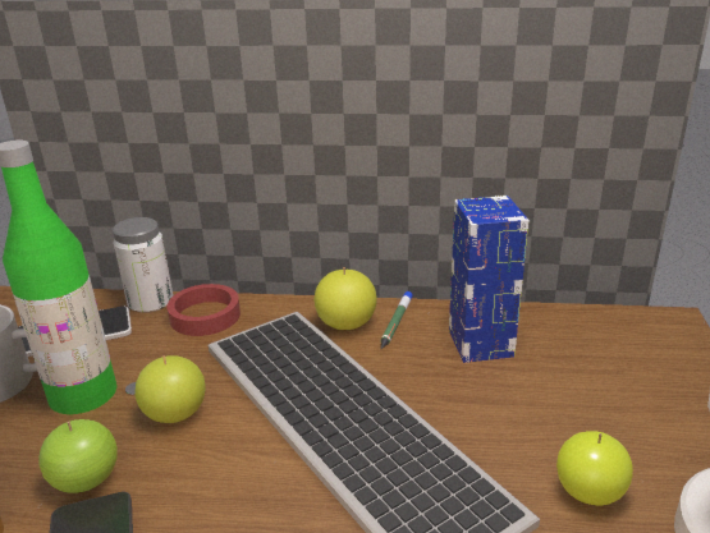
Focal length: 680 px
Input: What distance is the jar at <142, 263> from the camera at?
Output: 91.5 cm.
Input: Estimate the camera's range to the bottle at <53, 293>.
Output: 70.0 cm.
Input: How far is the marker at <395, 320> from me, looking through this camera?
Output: 89.8 cm.
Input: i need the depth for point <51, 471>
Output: 63.5 cm.
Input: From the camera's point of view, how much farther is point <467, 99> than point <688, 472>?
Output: 37.4 cm.
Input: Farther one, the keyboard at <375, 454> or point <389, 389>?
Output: Point <389, 389>.
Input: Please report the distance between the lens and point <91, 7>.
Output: 103.5 cm.
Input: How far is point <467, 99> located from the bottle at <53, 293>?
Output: 64.9 cm.
